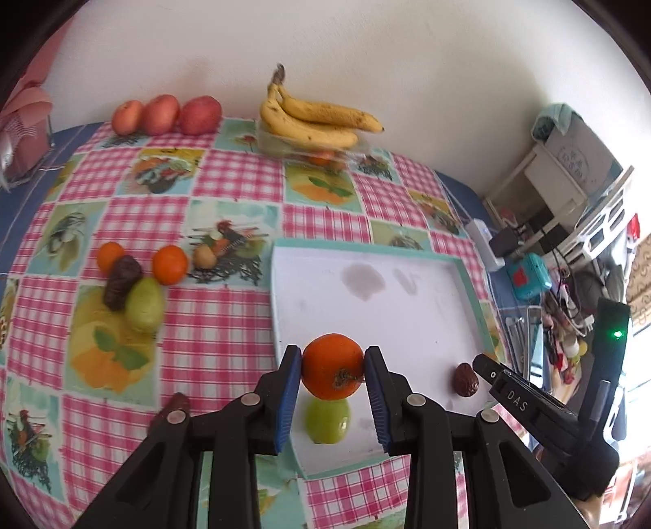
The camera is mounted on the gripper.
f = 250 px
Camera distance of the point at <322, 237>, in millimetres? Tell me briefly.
The point at <322, 237> is at a depth of 314 mm.
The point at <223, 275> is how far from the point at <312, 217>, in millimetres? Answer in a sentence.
The actual distance between the point at <312, 217> and the point at <223, 275> is close to 140 mm.
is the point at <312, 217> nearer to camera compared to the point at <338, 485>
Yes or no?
no
